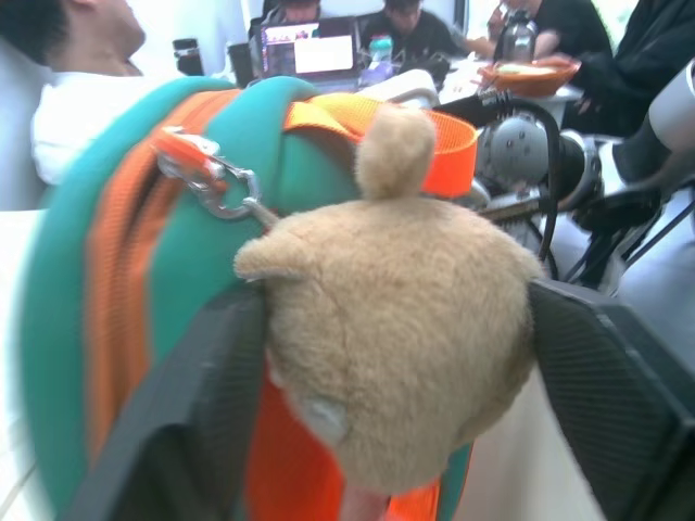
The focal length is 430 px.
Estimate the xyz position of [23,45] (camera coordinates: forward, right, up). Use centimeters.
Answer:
(77.6, -59.4, 39.9)

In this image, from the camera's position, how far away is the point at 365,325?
8.5 cm

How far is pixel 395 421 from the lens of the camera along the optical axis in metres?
0.084

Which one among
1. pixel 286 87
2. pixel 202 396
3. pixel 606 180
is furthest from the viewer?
pixel 606 180

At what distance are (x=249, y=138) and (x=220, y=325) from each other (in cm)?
6.4

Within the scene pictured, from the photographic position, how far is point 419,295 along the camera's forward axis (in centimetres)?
8.5

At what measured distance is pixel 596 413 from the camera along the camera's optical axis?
2.87 inches

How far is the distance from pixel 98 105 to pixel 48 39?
154 millimetres

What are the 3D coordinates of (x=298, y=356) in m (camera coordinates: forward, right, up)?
(0.088, -0.010, -0.019)

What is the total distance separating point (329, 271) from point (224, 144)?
5.4 centimetres

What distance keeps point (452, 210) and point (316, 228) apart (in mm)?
31

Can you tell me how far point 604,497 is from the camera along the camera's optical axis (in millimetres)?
72

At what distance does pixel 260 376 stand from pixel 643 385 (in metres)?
0.065

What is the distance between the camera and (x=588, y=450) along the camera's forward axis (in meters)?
0.076

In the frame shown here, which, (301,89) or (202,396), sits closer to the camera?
(202,396)

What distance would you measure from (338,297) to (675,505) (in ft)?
0.203

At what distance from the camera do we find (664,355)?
6.6 cm

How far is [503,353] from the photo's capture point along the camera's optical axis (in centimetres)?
9.2

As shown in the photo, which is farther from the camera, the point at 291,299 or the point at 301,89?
the point at 301,89

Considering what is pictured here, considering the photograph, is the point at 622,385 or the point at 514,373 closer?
the point at 622,385

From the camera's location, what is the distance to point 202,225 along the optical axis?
0.349 feet

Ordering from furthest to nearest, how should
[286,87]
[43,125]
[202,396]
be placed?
[43,125], [286,87], [202,396]

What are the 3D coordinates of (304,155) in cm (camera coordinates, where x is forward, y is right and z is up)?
(12.6, -1.3, 3.1)
